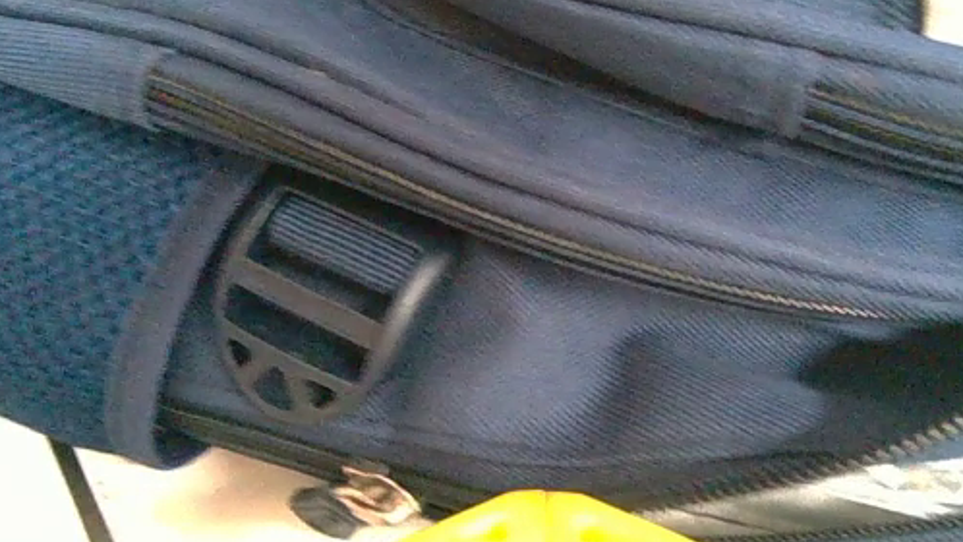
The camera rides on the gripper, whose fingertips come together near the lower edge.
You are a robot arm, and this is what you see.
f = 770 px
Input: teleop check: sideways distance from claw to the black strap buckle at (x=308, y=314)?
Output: 0.034 meters left.
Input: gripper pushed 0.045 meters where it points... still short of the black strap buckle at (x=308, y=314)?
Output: No.
